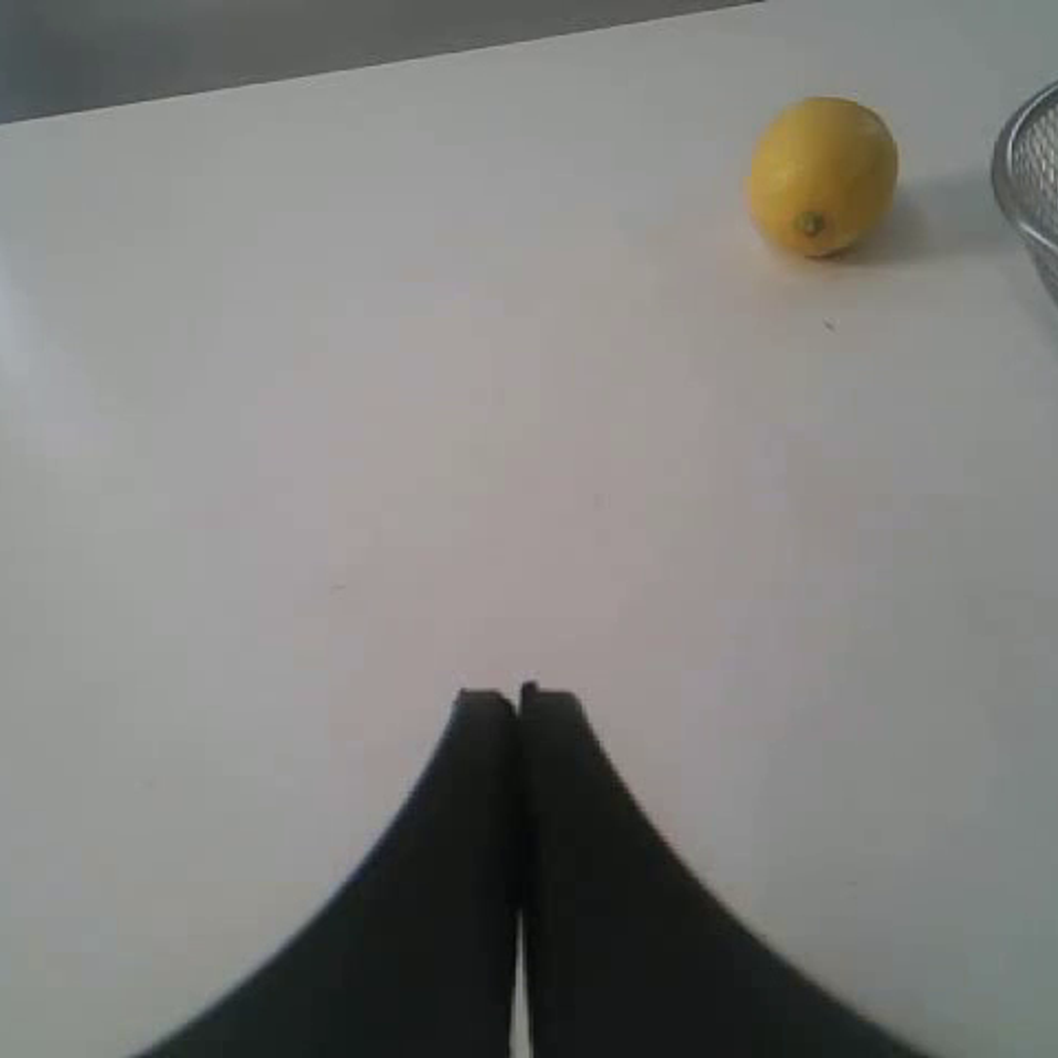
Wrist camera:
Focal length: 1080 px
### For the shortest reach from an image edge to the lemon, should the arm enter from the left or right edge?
Right.

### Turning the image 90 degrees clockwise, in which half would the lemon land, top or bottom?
Bottom.

